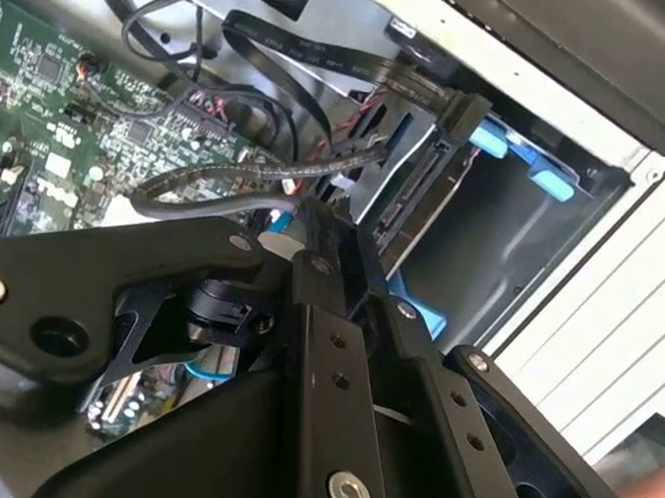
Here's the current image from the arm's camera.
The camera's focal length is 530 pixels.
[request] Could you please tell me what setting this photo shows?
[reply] It shows the inside of an opened computer case.
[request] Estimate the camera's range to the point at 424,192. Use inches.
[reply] Its depth is about 7.9 inches.
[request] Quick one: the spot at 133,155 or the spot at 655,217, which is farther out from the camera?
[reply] The spot at 655,217, by depth.
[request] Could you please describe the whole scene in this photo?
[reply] A black mechanical gripper reaches into the inside of an open computer case. Black cables run past a green circuit board towards a drive bay with bright blue plastic parts. A pale panel with long parallel lines is visible on the right.
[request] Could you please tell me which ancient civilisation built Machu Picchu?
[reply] The Inca
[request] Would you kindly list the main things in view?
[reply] Black gripper, green circuit board, cables, metal case, blue plastic parts
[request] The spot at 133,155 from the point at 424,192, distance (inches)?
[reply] Just about 8.0 inches.
